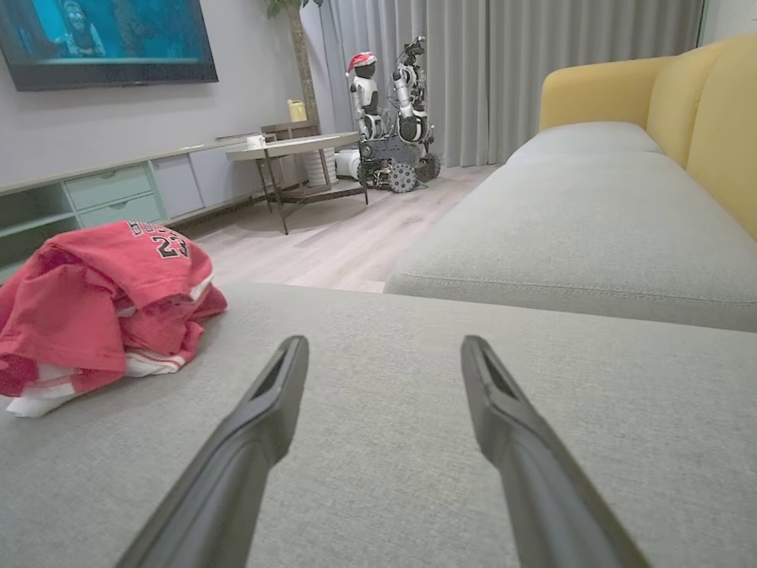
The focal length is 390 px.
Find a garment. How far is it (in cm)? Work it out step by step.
Position in the image: (92, 308)
Opposite edges: (55, 236), (103, 386)
Apparent span = √((103 − 55)² + (386 − 236)²) = 157 px
Real span ≈ 13.6 cm
Distance = focal length × real span / apparent span = 390 × 13.6 / 157 = 33.8 cm
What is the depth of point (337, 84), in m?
3.77
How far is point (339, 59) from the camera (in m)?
3.66
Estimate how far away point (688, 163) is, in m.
1.18
